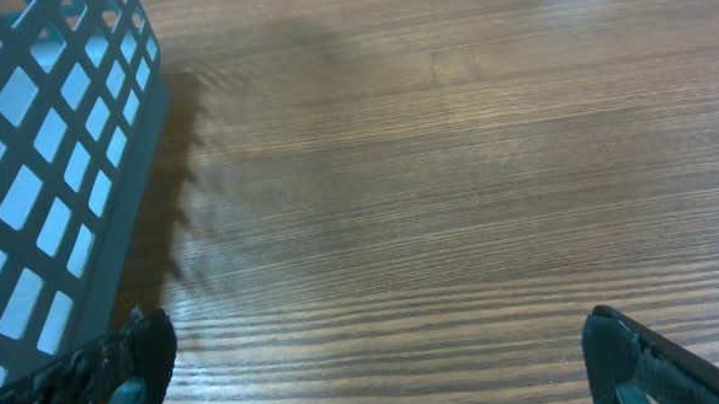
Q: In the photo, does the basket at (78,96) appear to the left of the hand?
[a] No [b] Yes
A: b
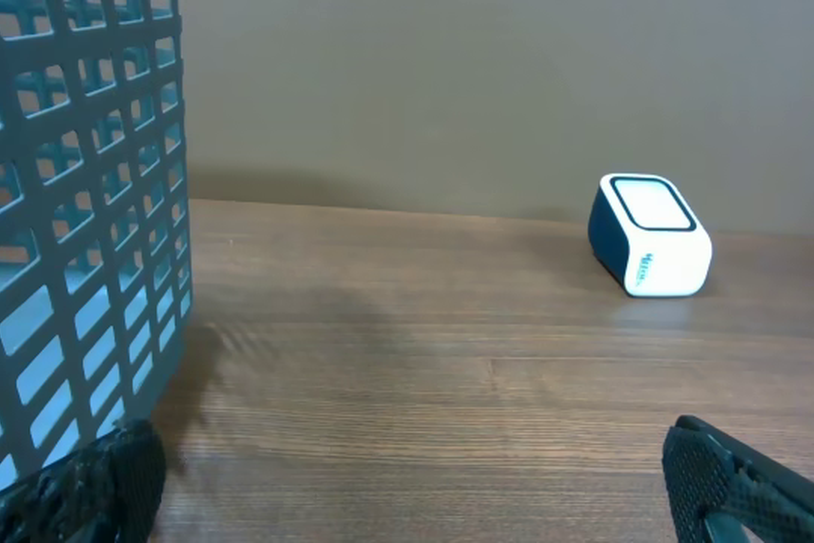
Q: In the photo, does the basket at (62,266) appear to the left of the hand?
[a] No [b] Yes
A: b
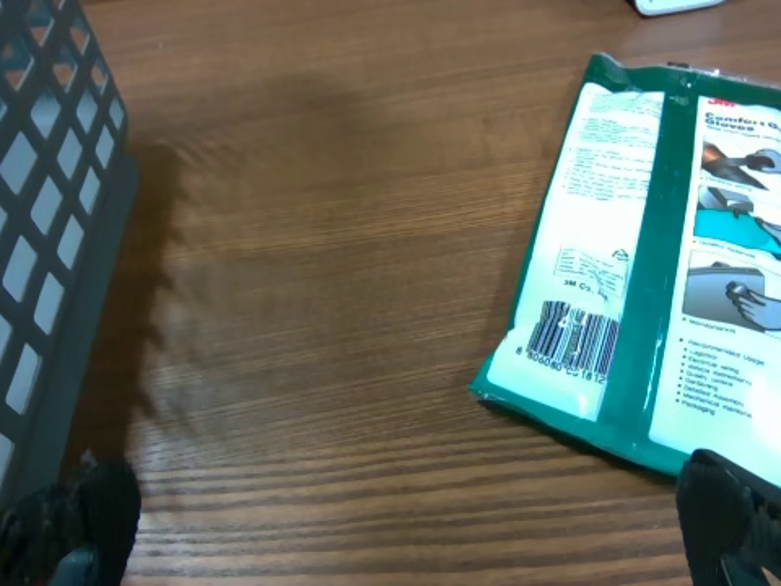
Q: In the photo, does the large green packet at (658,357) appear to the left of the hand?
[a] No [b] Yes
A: a
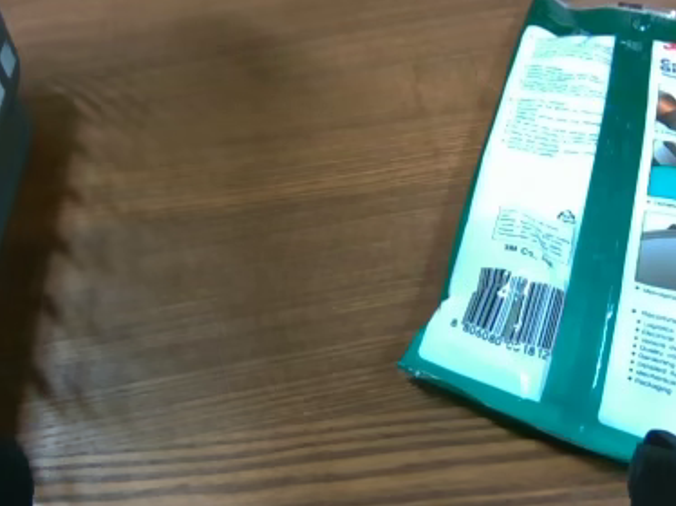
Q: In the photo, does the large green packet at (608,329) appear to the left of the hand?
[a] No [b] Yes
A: a
